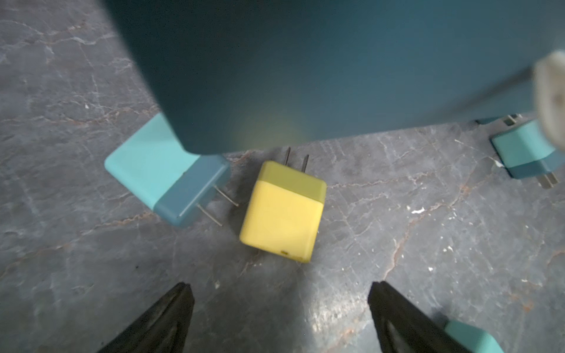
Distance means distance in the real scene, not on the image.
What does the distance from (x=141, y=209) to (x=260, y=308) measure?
8.8cm

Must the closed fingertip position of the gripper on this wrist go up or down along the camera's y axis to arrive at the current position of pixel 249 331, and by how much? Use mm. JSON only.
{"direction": "down", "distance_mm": 31}

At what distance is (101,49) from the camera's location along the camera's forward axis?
129 mm

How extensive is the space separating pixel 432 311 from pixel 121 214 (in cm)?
21.5

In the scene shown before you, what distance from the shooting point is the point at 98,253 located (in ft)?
0.340

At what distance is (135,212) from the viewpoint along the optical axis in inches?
4.41

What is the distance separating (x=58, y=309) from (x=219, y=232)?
0.079 meters

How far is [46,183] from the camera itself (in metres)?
0.105

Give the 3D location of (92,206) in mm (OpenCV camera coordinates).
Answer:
(-102, 14, 108)

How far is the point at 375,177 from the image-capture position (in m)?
0.159

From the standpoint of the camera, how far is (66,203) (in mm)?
105

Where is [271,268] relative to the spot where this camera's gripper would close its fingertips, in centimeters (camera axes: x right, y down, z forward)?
(-0.6, 0.2, 2.8)

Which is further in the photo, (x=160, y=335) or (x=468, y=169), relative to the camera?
(x=468, y=169)

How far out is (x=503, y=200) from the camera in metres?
0.190

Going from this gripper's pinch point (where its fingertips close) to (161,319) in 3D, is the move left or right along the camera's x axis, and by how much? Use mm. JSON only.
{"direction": "left", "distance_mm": 43}

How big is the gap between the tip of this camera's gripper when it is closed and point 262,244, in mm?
22

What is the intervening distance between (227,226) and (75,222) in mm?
78

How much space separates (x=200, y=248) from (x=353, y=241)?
0.102 metres

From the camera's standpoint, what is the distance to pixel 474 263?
0.164 metres

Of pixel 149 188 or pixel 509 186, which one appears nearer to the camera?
pixel 149 188

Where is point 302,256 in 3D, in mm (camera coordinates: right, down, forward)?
(12, 39, 105)

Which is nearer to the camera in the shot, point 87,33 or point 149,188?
point 149,188

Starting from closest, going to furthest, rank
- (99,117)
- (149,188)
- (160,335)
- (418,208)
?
(160,335), (149,188), (99,117), (418,208)

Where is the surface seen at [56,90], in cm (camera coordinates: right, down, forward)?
(-13.2, -4.9, 11.7)

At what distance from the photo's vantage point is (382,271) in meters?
0.141

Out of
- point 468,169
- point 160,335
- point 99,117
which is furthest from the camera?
point 468,169

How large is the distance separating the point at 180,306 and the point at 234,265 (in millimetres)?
38
